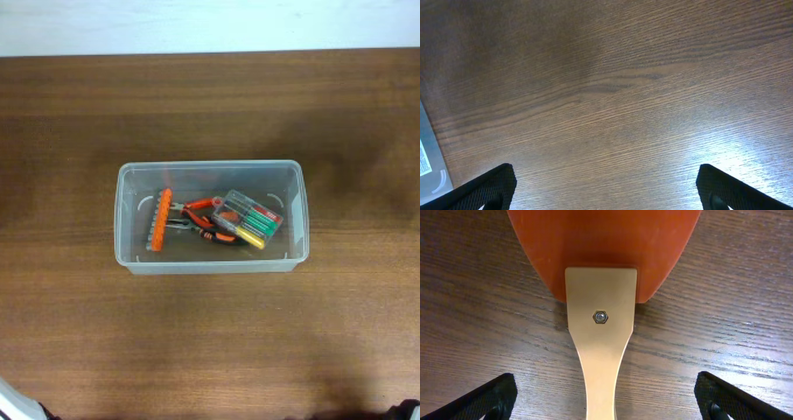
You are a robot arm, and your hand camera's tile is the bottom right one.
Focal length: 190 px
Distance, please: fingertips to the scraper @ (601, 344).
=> 19 millimeters
